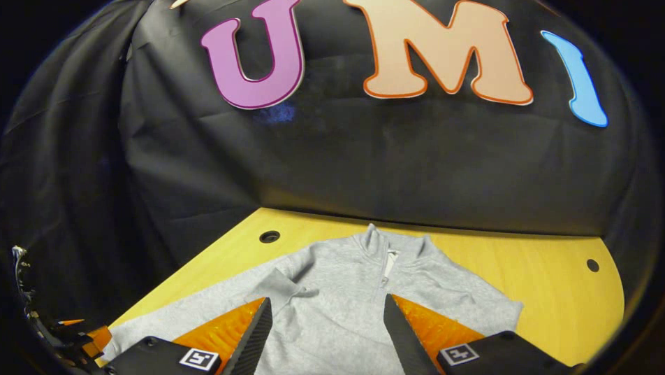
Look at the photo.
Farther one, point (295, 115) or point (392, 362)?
point (295, 115)
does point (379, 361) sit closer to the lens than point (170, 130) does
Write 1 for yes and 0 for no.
1
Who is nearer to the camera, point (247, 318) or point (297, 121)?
point (247, 318)
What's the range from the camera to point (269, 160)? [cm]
54.5 cm
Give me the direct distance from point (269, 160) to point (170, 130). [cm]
31.3 cm
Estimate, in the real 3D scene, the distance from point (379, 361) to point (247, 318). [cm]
21.0 cm
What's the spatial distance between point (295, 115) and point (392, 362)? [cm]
54.3 cm
